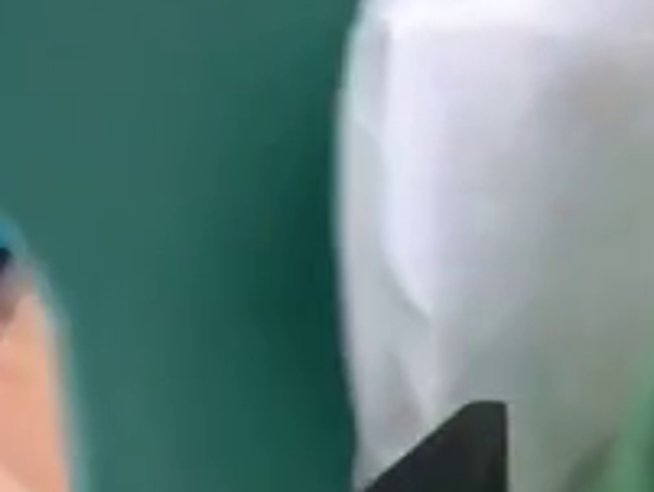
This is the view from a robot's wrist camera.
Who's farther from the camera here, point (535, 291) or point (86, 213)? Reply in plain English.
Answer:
Point (86, 213) is further.
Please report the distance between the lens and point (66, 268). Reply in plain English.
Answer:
Roughly 16.6 centimeters from the viewpoint.
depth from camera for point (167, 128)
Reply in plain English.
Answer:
It's about 18.6 centimeters away.
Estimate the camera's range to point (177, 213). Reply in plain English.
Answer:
It's roughly 18.6 centimeters from the lens.
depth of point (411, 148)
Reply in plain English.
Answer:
It's 13.3 centimeters away.
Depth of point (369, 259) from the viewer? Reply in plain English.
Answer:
Around 14.4 centimeters.
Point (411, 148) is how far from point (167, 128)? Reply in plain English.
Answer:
My estimate is 6.5 centimeters.
